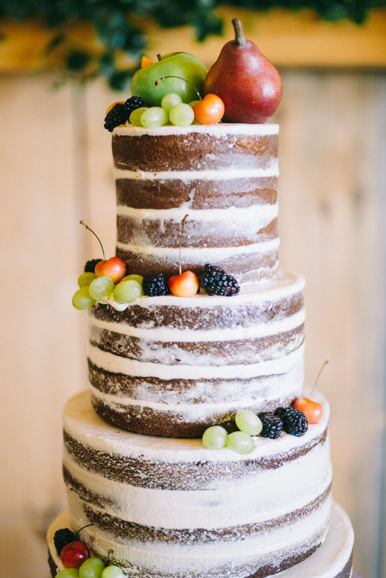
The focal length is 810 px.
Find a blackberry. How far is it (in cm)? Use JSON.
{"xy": [218, 281], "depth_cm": 72.3}
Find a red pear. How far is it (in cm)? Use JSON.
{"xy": [244, 81], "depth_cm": 73.1}
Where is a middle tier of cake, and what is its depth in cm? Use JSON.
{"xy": [197, 358], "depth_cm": 73.0}
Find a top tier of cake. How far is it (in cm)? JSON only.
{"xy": [200, 193], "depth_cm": 73.6}
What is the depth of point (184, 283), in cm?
72.7
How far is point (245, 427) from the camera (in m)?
0.726
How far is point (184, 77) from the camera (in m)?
0.757
